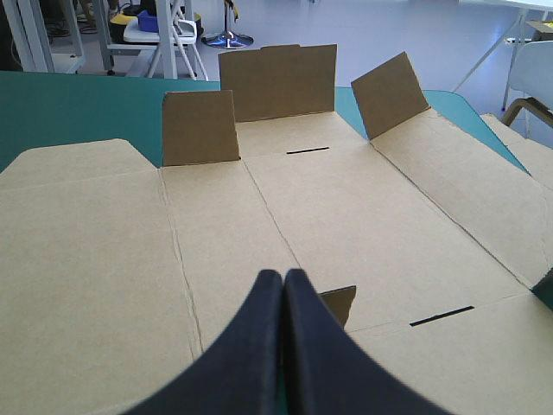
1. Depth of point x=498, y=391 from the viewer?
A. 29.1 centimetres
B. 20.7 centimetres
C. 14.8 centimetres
A
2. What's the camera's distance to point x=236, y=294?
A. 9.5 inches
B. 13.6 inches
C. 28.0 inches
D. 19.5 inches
B
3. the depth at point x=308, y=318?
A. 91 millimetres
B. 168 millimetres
A
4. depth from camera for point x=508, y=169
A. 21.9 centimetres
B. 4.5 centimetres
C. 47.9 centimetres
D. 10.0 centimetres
C
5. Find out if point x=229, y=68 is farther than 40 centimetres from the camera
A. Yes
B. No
A
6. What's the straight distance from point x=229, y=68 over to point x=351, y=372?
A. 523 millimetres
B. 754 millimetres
A
